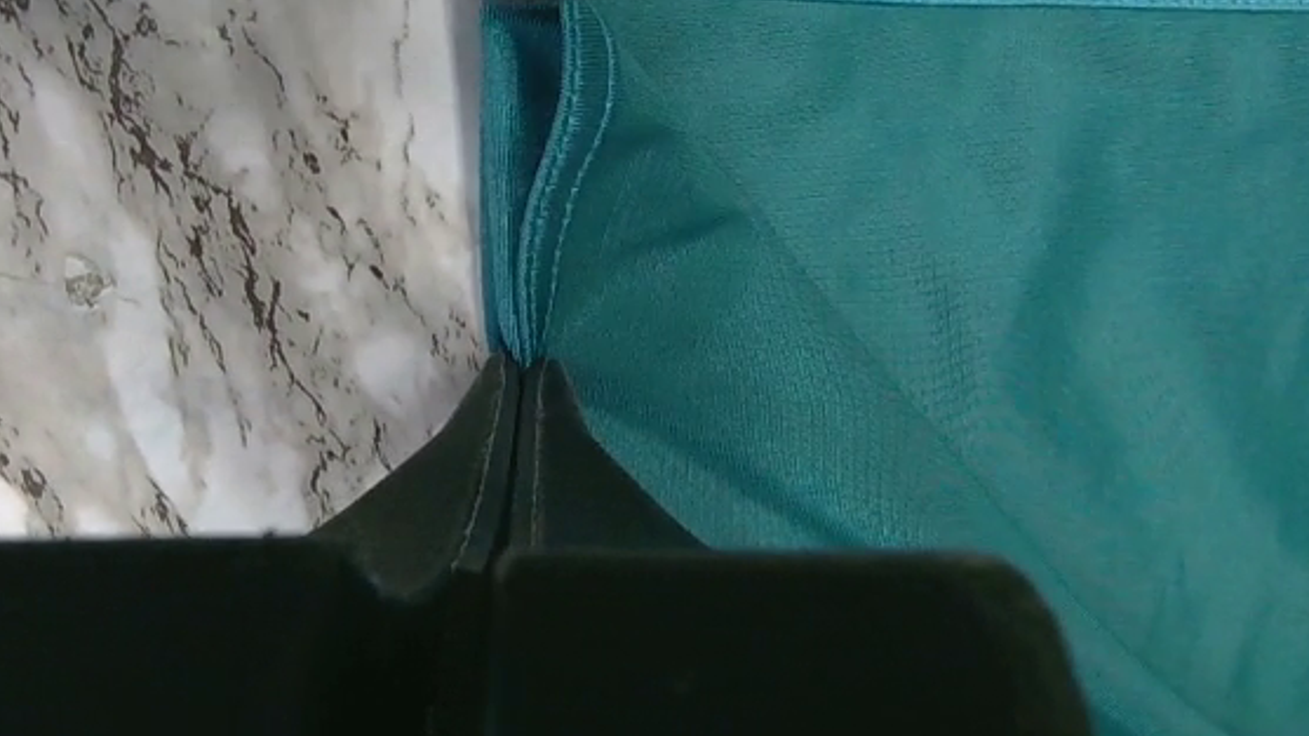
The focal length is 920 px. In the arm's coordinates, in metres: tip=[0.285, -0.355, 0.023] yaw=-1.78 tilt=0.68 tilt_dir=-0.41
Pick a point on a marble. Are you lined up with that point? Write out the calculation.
Marble: pixel (144, 125)
Where the gripper would land if lowered vertically: (527, 373)
Gap right in the image ~ -0.056 m
Gap up in the image ~ 0.042 m
Image right, in the arm's axes = (cos(yaw), sin(yaw)) = (cos(-1.78), sin(-1.78)) = (-0.208, -0.978)
Image up, in the arm's axes = (-sin(yaw), cos(yaw)) = (0.978, -0.208)
Move = gap right * image right + gap up * image up = -0.056 * (-0.208, -0.978) + 0.042 * (0.978, -0.208) = (0.053, 0.046) m
Target = tip + move = (0.285, -0.355) + (0.053, 0.046) = (0.338, -0.309) m
Distance to move = sqrt(0.053**2 + 0.046**2) = 0.070 m
Lined up (within 0.02 m)? 0.070 >= 0.02, so no
